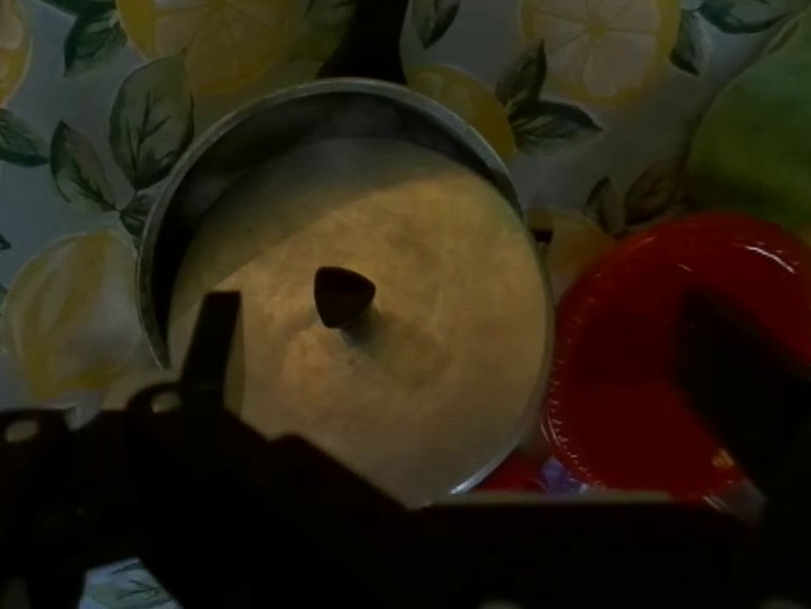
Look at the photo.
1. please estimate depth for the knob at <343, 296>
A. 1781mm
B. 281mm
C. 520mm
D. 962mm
B.
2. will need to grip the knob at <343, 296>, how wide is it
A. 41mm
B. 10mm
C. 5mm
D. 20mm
D.
